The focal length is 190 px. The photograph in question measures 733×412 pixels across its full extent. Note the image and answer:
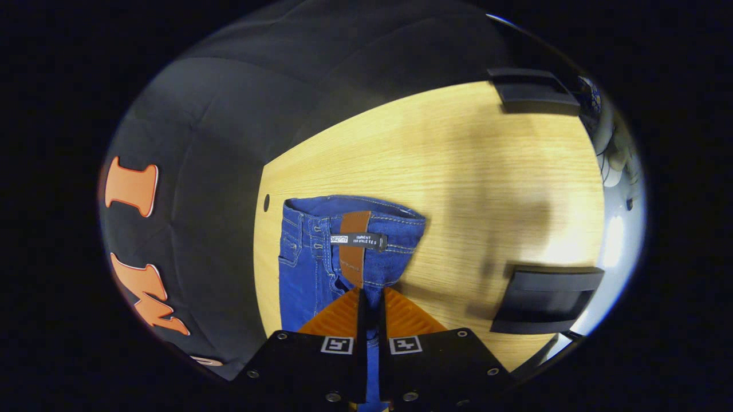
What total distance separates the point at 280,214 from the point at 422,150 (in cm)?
34.0

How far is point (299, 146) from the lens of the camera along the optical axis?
1.218 ft

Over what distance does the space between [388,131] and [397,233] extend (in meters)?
0.136

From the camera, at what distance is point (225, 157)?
1.466ft

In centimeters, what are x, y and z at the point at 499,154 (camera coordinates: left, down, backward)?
(-10.4, -5.0, -11.2)

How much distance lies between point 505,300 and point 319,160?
319 millimetres

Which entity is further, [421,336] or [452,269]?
[452,269]

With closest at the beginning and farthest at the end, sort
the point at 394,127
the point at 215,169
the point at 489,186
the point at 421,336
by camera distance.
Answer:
the point at 421,336
the point at 489,186
the point at 394,127
the point at 215,169

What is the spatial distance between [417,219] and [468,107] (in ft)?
0.431

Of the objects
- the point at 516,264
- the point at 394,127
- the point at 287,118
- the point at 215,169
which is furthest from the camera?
the point at 287,118

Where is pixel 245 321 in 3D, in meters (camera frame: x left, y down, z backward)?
(0.474, 0.492, -0.463)

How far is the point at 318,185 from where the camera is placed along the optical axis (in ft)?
0.918

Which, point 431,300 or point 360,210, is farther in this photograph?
point 360,210

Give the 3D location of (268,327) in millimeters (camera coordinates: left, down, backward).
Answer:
(360, 478, -460)

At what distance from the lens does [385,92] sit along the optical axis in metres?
0.603

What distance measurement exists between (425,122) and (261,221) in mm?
528

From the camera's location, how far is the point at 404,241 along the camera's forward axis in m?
0.135

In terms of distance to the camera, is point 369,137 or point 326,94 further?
point 326,94

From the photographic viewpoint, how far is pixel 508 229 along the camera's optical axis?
10.4 cm

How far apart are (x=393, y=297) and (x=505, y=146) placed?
15.8 centimetres

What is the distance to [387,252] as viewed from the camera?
131mm

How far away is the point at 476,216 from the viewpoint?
0.122 m

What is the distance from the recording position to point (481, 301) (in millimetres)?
107
